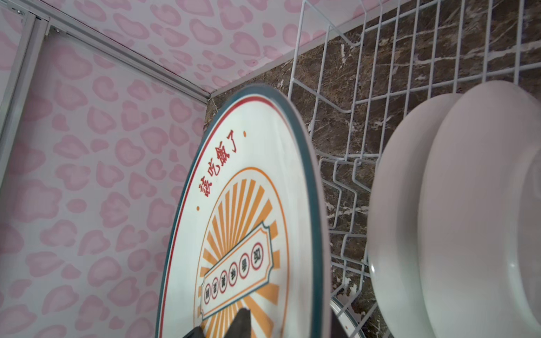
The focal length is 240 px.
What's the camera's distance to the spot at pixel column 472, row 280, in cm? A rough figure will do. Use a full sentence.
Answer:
The distance from the camera to the spot at pixel column 472, row 280 is 11 cm.
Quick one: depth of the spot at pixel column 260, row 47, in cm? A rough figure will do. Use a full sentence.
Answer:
Looking through the camera, the spot at pixel column 260, row 47 is about 57 cm away.
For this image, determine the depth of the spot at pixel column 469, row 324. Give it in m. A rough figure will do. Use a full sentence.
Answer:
The z-distance from the camera to the spot at pixel column 469, row 324 is 0.12 m.
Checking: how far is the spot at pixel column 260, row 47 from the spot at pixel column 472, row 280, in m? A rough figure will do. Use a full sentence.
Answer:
Measured point to point, the spot at pixel column 260, row 47 and the spot at pixel column 472, row 280 are 0.57 m apart.
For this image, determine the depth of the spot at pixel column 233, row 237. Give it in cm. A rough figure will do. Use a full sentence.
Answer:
The distance from the camera to the spot at pixel column 233, row 237 is 14 cm.
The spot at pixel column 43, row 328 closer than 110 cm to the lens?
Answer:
Yes
